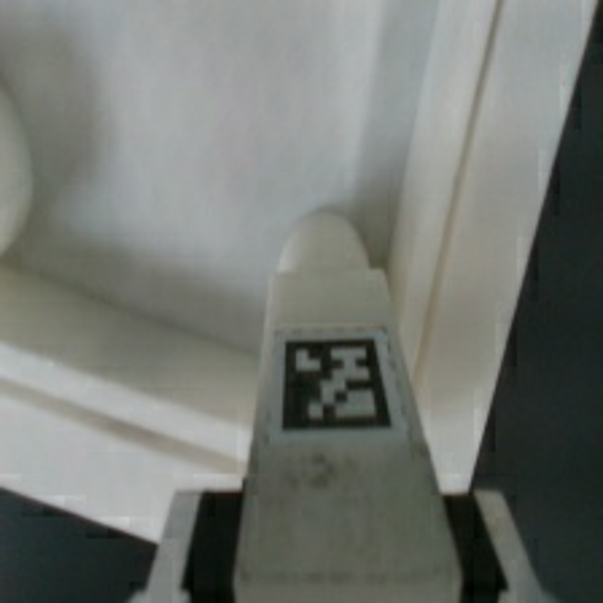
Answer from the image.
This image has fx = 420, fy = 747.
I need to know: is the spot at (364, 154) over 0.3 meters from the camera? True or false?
False

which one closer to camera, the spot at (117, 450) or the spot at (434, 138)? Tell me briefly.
The spot at (434, 138).

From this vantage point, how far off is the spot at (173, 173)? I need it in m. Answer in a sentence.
It's roughly 0.137 meters from the lens.

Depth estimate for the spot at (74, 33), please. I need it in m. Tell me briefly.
Looks like 0.129 meters.

